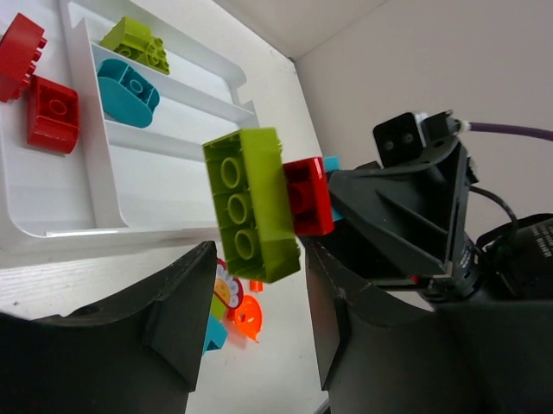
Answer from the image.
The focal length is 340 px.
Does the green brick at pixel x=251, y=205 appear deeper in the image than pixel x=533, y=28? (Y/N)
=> N.
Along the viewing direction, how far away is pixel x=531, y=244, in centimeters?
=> 22.3 cm.
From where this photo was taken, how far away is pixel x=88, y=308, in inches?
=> 3.0 in.
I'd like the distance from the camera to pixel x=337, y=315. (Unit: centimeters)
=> 7.9 cm.
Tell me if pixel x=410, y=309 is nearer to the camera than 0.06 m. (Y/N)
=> N.
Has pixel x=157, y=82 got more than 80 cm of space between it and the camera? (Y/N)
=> N.
